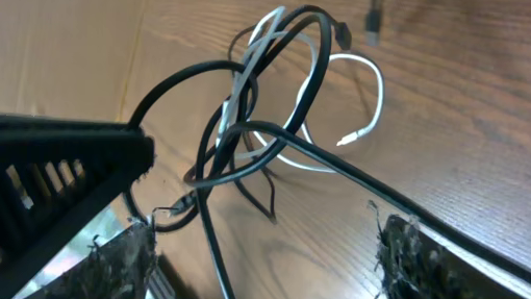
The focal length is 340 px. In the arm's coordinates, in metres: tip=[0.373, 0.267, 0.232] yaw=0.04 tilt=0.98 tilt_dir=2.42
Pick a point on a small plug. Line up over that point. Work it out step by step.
Small plug: at (372, 23)
Going straight down, the gripper lands at: (492, 217)
Offset right in the image ≈ -0.085 m
Offset up in the image ≈ 0.191 m
Image right, in the arm's axes = (cos(yaw), sin(yaw)) = (cos(0.04), sin(0.04)) = (0.999, 0.040)
Image up, in the arm's axes = (-sin(yaw), cos(yaw)) = (-0.040, 0.999)
Move = offset right × image right + offset up × image up = -0.085 × (0.999, 0.040) + 0.191 × (-0.040, 0.999) = (-0.093, 0.187) m
New position = tip + move = (0.373, 0.267) + (-0.093, 0.187) = (0.280, 0.454) m
Length of the move = √((-0.093)² + 0.187²) = 0.209 m
Lined up before the move (within 0.02 m)? 0.209 ≥ 0.02, so no
